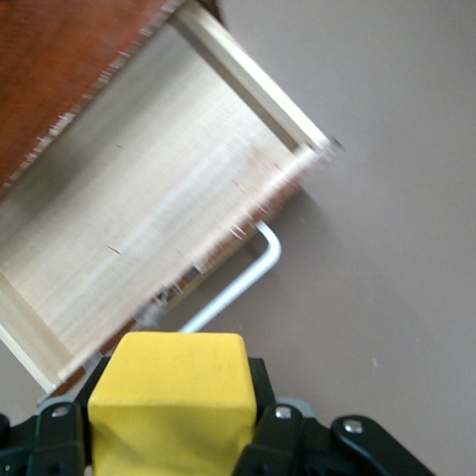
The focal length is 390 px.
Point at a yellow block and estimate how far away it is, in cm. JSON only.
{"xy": [173, 401], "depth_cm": 10.7}
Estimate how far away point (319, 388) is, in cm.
46.3
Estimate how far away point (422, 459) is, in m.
0.444
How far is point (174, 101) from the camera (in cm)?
36.1
